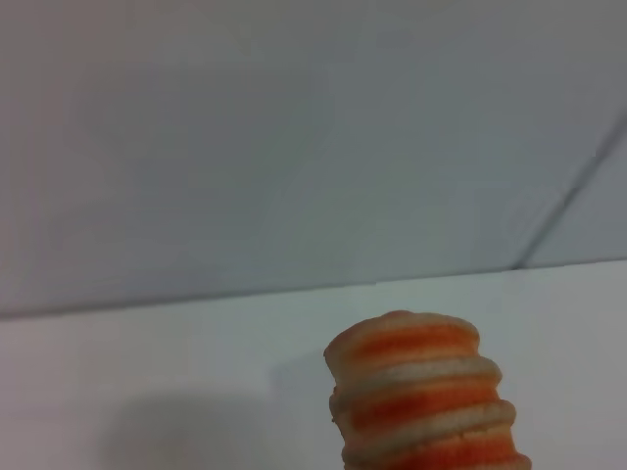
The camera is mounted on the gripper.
I'm trying to tell which is farther from the camera, pixel (39, 67) or the white desk at (148, 383).
white desk at (148, 383)

Which lies at a shorter distance from the camera: pixel (368, 236) or pixel (325, 169)?
pixel (325, 169)

Under 0.49 metres from the camera, pixel (513, 36)?
Yes.

distance from camera to pixel (40, 343), in meters? Just the number.
0.329

